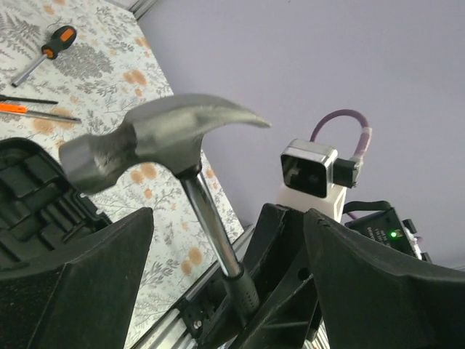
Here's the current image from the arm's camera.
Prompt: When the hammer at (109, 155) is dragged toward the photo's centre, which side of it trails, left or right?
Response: Left.

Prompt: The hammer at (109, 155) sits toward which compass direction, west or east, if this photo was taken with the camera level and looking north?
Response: West.

